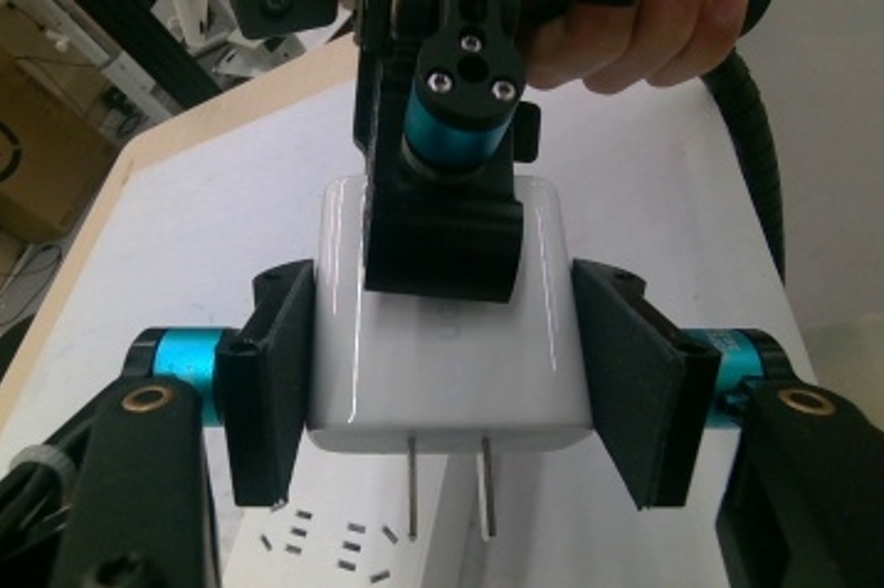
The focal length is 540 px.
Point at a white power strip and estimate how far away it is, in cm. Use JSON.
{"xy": [327, 544], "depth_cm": 19.9}
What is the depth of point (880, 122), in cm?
102.8
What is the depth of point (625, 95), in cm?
28.8
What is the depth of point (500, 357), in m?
0.087
